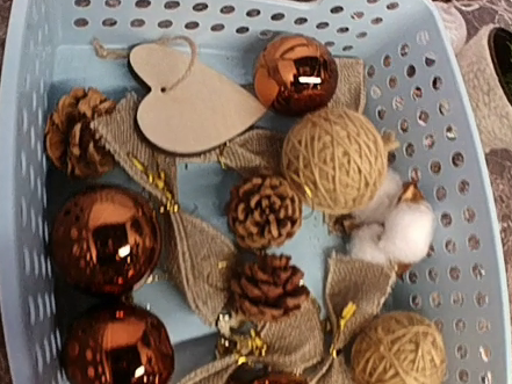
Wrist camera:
Is the cotton boll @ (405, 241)'s center x pixel coordinate greater than the little pinecone @ (268, 288)'s? -> Yes
Would the cotton boll have to move rightward in the picture to reach its centre? -> No
Suppose the picture is drawn on a screen starting at its top row. Which shows up first, the bigger pinecone @ (266, 218) or the wooden heart? -> The wooden heart
